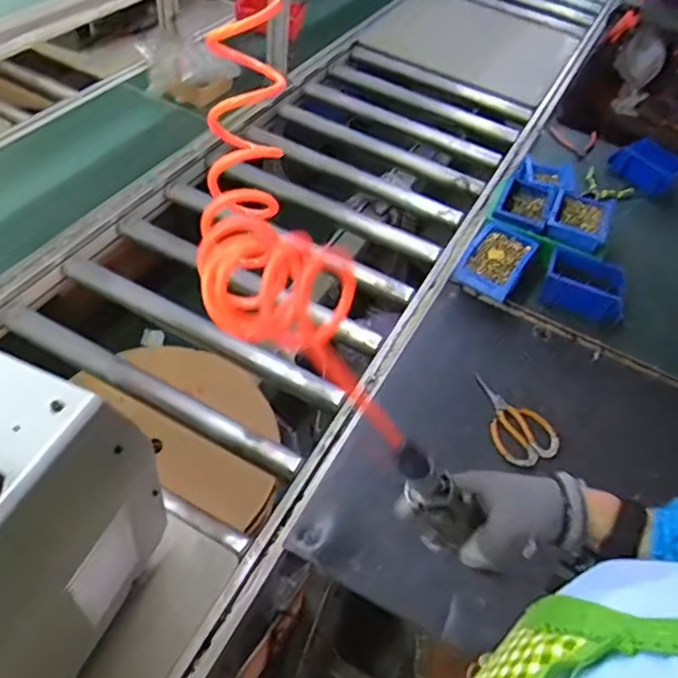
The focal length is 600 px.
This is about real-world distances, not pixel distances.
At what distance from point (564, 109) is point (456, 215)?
1.421m

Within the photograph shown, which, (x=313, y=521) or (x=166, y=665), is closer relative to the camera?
(x=166, y=665)

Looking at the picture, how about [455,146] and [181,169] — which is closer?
[181,169]

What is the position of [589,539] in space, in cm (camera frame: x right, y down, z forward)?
(21.5, 17.2, 51.1)

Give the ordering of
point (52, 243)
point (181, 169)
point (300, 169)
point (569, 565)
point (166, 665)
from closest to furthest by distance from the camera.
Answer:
point (569, 565), point (166, 665), point (52, 243), point (181, 169), point (300, 169)

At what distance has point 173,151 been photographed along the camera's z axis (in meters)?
1.315

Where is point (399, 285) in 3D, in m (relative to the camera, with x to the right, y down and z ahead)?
(0.119, -0.105, 1.171)

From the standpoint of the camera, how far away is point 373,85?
5.739 feet

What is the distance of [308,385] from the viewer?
101.1cm

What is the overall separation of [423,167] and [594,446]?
78.9 centimetres

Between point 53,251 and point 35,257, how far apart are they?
0.049 metres

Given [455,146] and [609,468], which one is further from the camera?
[455,146]

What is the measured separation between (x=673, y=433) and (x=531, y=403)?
0.233 metres

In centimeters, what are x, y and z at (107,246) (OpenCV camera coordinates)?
(-46.6, -18.6, 119.9)

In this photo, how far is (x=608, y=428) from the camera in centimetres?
97.9

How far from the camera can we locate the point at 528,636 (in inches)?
12.51

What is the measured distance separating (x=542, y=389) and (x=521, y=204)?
44.7 cm

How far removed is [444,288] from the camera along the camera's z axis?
3.779ft

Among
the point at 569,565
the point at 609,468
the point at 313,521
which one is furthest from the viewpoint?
the point at 609,468

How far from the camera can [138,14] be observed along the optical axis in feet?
5.257

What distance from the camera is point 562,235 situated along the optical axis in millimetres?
1143

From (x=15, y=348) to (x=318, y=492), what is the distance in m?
0.601

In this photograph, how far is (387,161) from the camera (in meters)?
1.535
